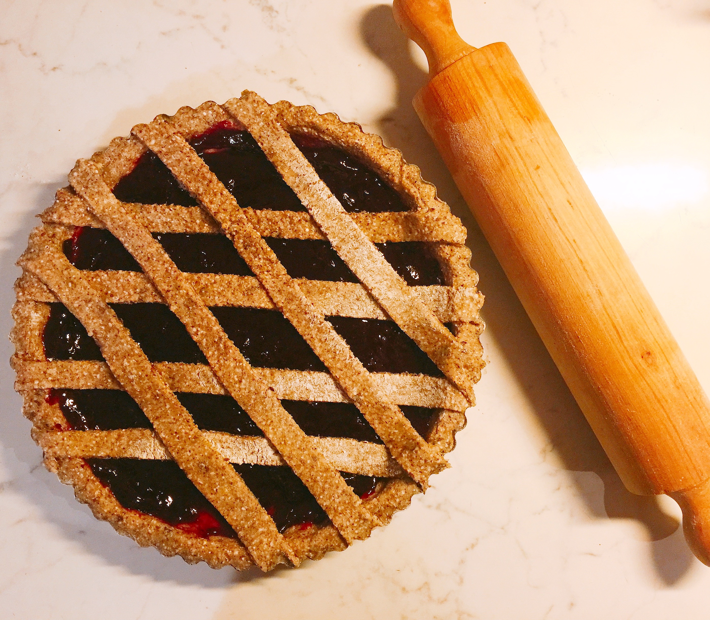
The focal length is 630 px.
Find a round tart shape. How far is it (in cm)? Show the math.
Location: (246, 333)
Opposite edges: (33, 428), (462, 240)
Span in the image = sqrt((462 - 33)^2 + (428 - 240)^2) = 468 px
Physical span ≈ 25.0 cm
Depth = focal length * physical span / span in the image = 630 * 25.0 / 468 = 33.7 cm
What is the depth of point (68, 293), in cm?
33.5
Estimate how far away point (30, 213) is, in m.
0.396
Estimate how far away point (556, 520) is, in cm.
39.1
